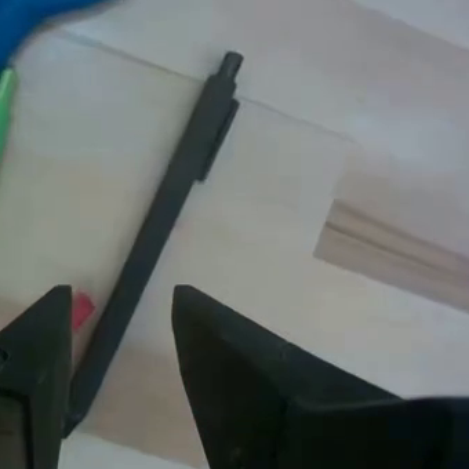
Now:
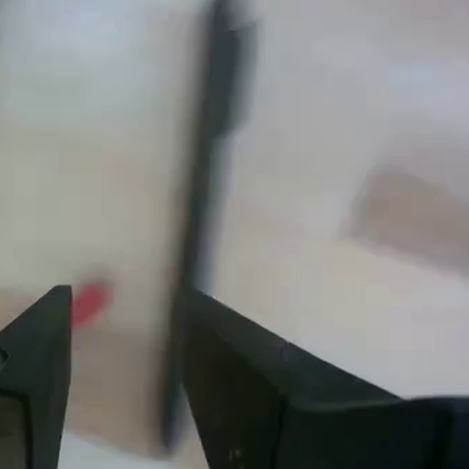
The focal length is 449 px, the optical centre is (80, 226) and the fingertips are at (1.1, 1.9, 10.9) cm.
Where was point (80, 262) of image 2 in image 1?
[78, 276]
